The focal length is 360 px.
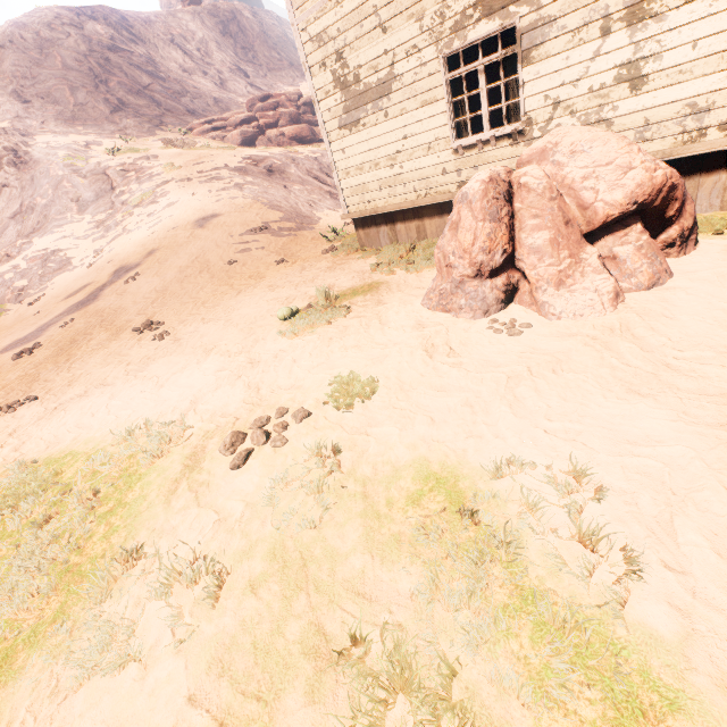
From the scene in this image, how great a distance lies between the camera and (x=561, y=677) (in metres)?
1.55

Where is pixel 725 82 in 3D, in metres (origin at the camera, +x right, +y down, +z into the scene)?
(4.82, -3.75, 4.84)

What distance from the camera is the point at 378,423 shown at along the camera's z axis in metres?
3.41

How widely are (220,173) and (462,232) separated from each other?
20.3 metres

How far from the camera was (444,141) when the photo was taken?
735 cm

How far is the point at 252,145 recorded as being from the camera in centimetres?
2933

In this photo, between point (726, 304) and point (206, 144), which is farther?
point (206, 144)

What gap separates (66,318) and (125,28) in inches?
2111

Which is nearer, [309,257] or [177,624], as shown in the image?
[177,624]

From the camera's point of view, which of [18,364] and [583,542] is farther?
[18,364]

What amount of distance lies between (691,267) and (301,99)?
132 feet

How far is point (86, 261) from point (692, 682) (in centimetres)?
2223

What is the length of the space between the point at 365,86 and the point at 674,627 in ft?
30.9

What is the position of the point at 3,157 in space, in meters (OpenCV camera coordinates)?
(-23.10, -13.25, 23.36)

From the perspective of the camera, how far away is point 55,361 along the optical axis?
8.29 meters

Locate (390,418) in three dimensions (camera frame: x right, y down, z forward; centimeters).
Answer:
(25, 52, 341)

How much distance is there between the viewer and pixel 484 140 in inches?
270

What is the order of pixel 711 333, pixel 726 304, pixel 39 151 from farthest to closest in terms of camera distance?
pixel 39 151 → pixel 726 304 → pixel 711 333

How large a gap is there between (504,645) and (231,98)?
5676 cm

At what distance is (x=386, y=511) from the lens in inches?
99.0

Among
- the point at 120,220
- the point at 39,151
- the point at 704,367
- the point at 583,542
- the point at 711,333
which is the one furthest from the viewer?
the point at 39,151

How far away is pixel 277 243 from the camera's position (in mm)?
13758

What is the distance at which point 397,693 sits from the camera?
64.7 inches
